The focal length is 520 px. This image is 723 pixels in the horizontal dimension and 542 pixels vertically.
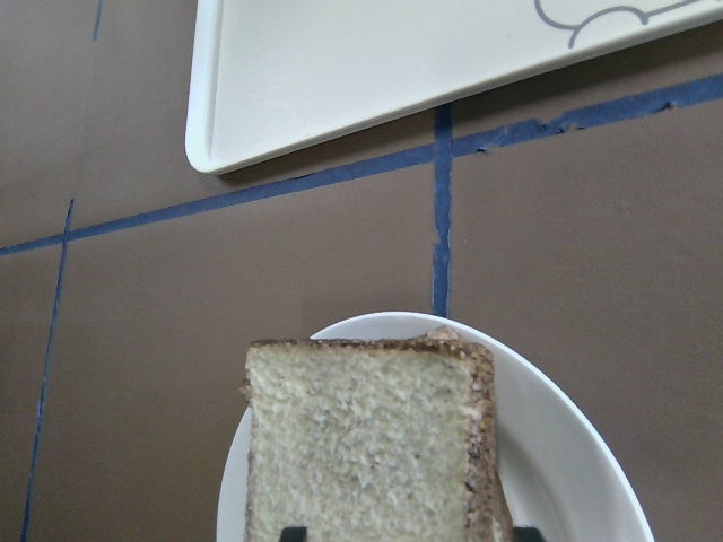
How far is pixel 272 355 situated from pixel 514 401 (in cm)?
9.8

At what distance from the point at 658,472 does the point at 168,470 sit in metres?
0.29

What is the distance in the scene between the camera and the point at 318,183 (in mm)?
313

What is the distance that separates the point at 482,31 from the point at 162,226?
0.27m

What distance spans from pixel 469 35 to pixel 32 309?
0.48m

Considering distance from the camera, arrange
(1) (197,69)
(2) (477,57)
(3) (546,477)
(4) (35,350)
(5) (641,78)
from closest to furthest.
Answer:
1. (3) (546,477)
2. (5) (641,78)
3. (2) (477,57)
4. (1) (197,69)
5. (4) (35,350)

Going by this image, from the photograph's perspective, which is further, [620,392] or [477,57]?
[477,57]

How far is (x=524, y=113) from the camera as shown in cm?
24.1

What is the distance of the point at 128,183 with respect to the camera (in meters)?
0.45

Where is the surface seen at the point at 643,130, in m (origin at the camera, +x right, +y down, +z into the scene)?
(0.113, -0.056, 0.210)

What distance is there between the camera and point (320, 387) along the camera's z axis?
0.20 metres

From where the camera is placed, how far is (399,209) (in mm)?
274

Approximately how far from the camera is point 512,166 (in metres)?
0.24

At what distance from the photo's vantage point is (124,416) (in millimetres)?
391

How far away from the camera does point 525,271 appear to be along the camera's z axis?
0.748 ft

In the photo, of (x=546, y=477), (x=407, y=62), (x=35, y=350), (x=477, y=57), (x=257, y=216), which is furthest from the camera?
(x=35, y=350)

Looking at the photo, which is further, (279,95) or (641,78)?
(279,95)

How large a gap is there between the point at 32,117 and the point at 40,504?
42.6 cm

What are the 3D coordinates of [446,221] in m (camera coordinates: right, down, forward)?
(0.041, -0.023, 0.256)

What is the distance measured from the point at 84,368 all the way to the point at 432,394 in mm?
368

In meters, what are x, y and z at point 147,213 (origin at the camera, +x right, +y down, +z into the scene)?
(-0.173, -0.044, 0.420)

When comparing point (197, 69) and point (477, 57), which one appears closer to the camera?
point (477, 57)

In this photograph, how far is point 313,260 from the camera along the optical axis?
0.997 feet
